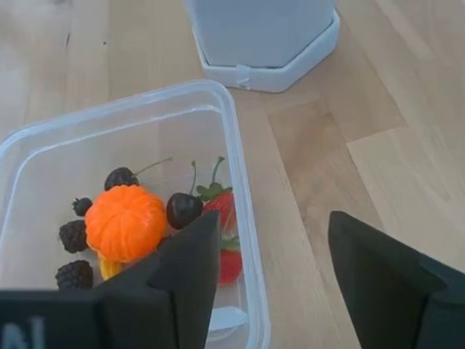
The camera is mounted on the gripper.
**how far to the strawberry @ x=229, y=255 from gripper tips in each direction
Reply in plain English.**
Seen from the gripper's frame, the fingertips reach the strawberry @ x=229, y=255 by moving 19 mm left, 57 mm down and 75 mm forward.

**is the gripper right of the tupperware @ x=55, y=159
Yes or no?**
Yes.

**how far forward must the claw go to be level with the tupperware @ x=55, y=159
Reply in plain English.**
Along the tool axis, the tupperware @ x=55, y=159 sits beyond the tool tip by 120 mm.

